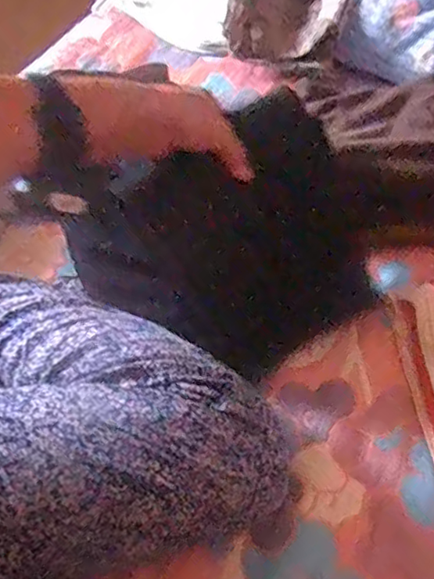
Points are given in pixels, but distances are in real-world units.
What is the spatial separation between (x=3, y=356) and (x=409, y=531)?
15.96 inches

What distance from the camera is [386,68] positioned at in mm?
797

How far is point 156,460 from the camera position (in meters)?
0.42

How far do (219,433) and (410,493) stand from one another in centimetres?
21.3

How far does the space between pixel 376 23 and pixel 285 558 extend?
2.270 feet

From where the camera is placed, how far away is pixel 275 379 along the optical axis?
58.3 centimetres

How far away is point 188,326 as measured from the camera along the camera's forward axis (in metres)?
0.61

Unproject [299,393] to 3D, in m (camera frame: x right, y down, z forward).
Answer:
(0.085, 0.108, 0.575)

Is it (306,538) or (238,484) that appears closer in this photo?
(238,484)

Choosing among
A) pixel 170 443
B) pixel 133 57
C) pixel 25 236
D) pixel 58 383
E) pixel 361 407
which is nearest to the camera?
pixel 170 443

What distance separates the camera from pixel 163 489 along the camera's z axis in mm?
419

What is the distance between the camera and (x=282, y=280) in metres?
0.62

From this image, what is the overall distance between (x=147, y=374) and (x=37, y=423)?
0.291ft

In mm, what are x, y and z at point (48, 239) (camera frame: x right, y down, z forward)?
(-195, -55, 704)

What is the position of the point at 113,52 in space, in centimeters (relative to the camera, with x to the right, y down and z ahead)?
(-14.8, -34.4, 90.4)

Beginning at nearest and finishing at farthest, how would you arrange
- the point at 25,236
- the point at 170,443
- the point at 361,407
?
the point at 170,443 < the point at 361,407 < the point at 25,236

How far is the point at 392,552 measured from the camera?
0.49m

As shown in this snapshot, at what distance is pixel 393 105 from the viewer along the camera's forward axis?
711 millimetres

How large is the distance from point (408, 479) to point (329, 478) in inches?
3.11

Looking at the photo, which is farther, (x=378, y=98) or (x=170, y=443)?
(x=378, y=98)

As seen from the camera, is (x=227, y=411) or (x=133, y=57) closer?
(x=227, y=411)

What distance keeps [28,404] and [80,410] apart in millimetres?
42

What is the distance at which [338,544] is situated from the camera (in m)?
0.49
